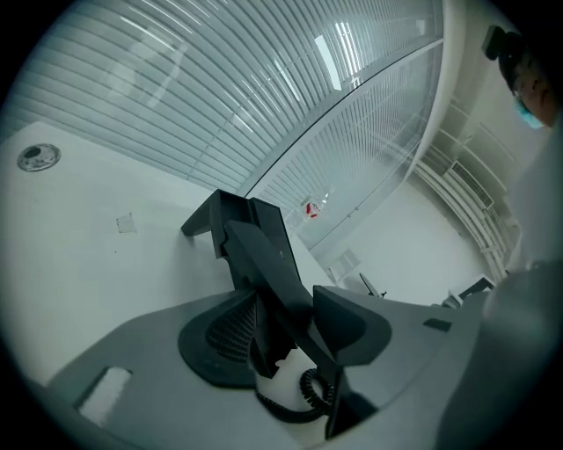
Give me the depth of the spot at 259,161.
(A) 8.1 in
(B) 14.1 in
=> B
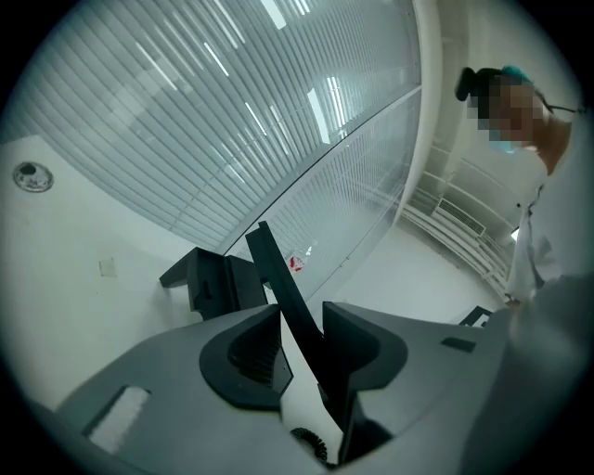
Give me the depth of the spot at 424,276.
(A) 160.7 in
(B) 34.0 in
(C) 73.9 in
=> C
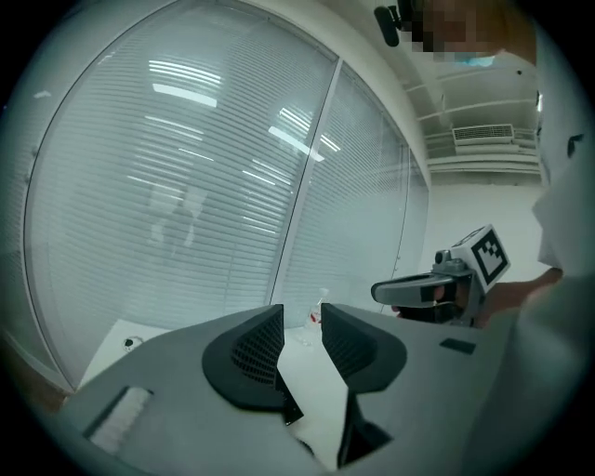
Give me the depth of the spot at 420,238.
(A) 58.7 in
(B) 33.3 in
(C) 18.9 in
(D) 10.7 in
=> A
